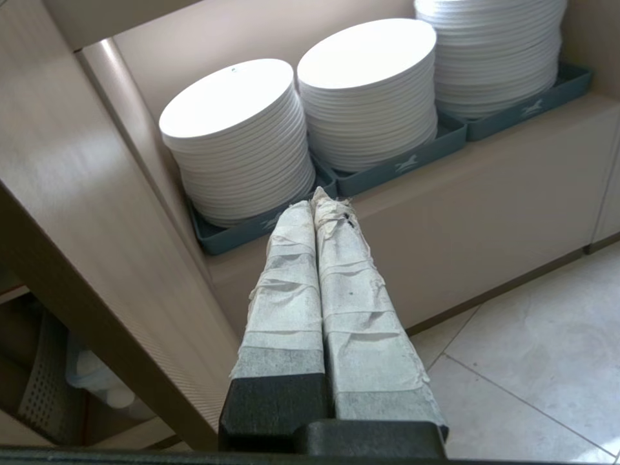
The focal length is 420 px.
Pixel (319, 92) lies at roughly 70.9 centimeters from the camera.
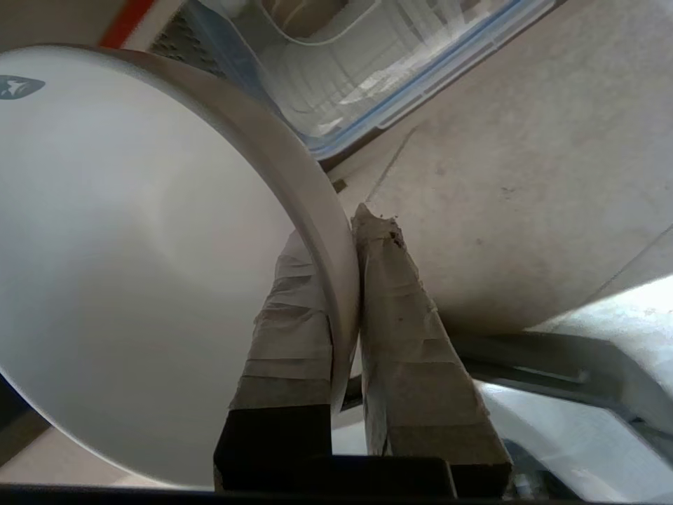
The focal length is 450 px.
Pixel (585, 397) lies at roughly 46.8 centimeters from the camera.
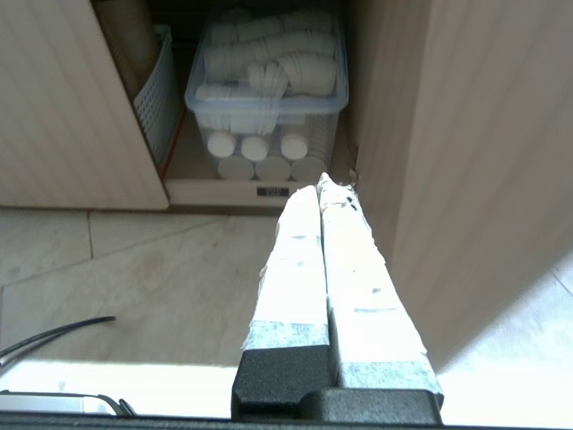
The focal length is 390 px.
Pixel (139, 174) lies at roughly 76.9 centimeters from the camera.
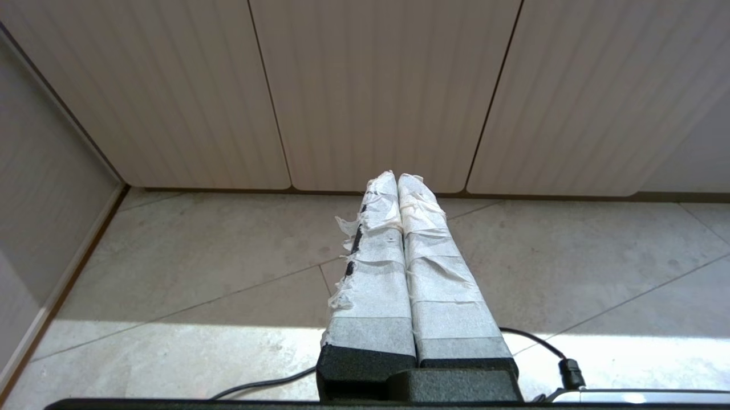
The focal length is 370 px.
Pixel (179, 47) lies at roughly 62.0 centimeters from the camera.
